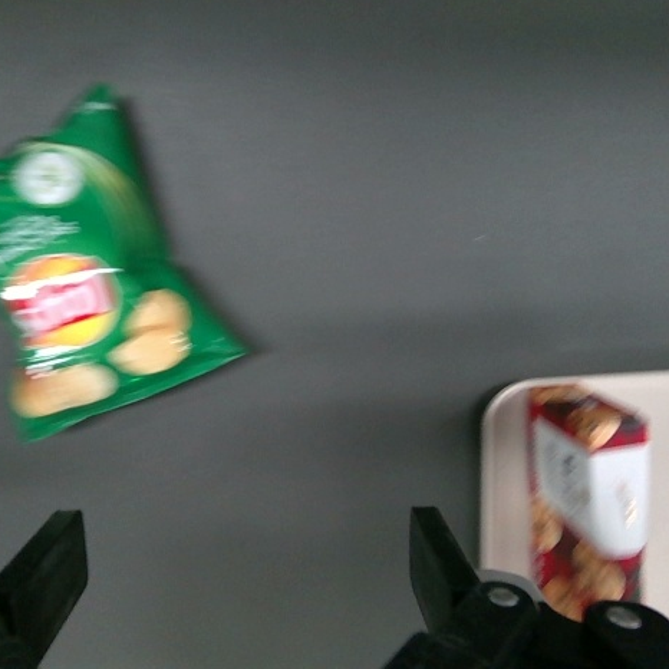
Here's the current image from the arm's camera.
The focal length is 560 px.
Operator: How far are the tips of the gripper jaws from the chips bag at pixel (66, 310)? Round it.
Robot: Distance is 0.26 meters.
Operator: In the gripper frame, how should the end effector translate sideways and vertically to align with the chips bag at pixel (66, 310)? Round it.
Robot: Go 0.13 meters to the left and 0.03 meters up.
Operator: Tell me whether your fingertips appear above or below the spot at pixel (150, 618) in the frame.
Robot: The fingertips appear above the spot at pixel (150, 618) in the frame.
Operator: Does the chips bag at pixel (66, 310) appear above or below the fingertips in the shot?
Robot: The chips bag at pixel (66, 310) appears above the fingertips in the shot.
